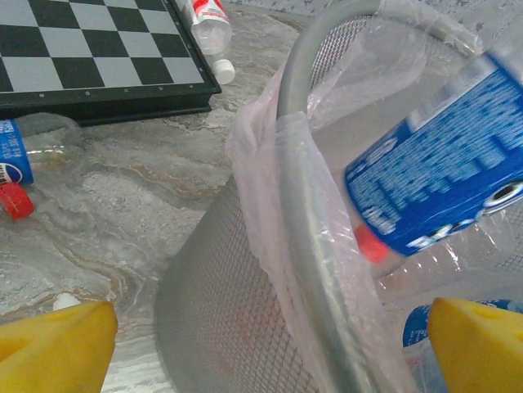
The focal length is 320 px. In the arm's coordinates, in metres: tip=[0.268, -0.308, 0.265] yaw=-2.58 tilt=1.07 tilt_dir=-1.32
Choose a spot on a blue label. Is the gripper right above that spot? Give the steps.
Blue label: pixel (445, 169)
Going straight down, the gripper lands at: (131, 362)
Gap right in the picture ≈ 0.066 m
Gap up in the picture ≈ 0.059 m
Picture right, in the arm's axes = (cos(yaw), sin(yaw)) = (cos(-2.58), sin(-2.58)) = (-0.846, -0.533)
Picture up, in the arm's axes = (-sin(yaw), cos(yaw)) = (0.533, -0.846)
Move = gap right × picture right + gap up × picture up = 0.066 × (-0.846, -0.533) + 0.059 × (0.533, -0.846) = (-0.024, -0.085) m
New position = tip + move = (0.268, -0.308) + (-0.024, -0.085) = (0.244, -0.393) m
Length of the move = √((-0.024)² + (-0.085)²) = 0.088 m
Lined up (within 0.02 m)? 0.088 ≥ 0.02, so no
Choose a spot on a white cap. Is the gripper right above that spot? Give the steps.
White cap: pixel (222, 67)
Going straight down, the gripper lands at: (131, 362)
Gap right in the picture ≈ 0.035 m
Gap up in the picture ≈ 0.354 m
Picture right, in the arm's axes = (cos(yaw), sin(yaw)) = (cos(-2.58), sin(-2.58)) = (-0.846, -0.533)
Picture up, in the arm's axes = (-sin(yaw), cos(yaw)) = (0.533, -0.846)
Move = gap right × picture right + gap up × picture up = 0.035 × (-0.846, -0.533) + 0.354 × (0.533, -0.846) = (0.159, -0.318) m
New position = tip + move = (0.268, -0.308) + (0.159, -0.318) = (0.427, -0.626) m
Length of the move = √(0.159² + (-0.318)²) = 0.356 m
Lined up (within 0.02 m)? 0.356 ≥ 0.02, so no
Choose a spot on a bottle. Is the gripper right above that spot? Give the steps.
Bottle: pixel (206, 16)
Going straight down, the gripper lands at: (131, 362)
Gap right in the picture ≈ -0.003 m
Gap up in the picture ≈ 0.414 m
Picture right, in the arm's axes = (cos(yaw), sin(yaw)) = (cos(-2.58), sin(-2.58)) = (-0.846, -0.533)
Picture up, in the arm's axes = (-sin(yaw), cos(yaw)) = (0.533, -0.846)
Move = gap right × picture right + gap up × picture up = -0.003 × (-0.846, -0.533) + 0.414 × (0.533, -0.846) = (0.223, -0.349) m
New position = tip + move = (0.268, -0.308) + (0.223, -0.349) = (0.491, -0.657) m
Length of the move = √(0.223² + (-0.349)²) = 0.414 m
Lined up (within 0.02 m)? 0.414 ≥ 0.02, so no
